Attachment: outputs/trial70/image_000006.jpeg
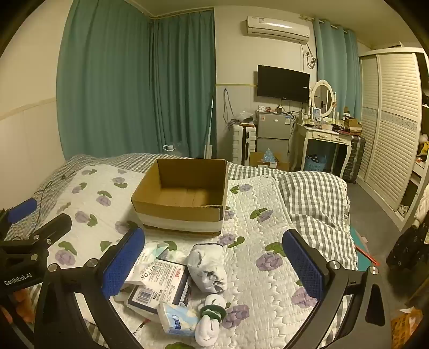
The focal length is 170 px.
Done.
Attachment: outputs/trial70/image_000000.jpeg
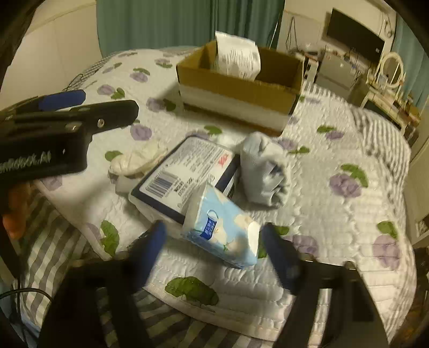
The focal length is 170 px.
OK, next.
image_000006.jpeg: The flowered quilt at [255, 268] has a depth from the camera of 0.8 ft.
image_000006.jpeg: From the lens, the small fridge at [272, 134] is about 5.6 ft away.
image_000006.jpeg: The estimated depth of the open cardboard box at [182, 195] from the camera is 1.6 ft.
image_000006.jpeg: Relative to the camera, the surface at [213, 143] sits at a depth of 7.3 ft.
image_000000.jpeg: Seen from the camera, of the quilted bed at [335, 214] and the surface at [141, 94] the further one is the surface at [141, 94].
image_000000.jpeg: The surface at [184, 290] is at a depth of 0.4 ft.
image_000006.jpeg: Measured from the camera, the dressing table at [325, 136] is 5.1 ft away.
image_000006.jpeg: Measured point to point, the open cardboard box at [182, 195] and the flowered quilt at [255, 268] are 1.0 ft apart.
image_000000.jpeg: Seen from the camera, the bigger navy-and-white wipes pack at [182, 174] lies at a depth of 0.5 ft.
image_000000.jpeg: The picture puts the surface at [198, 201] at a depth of 0.4 ft.
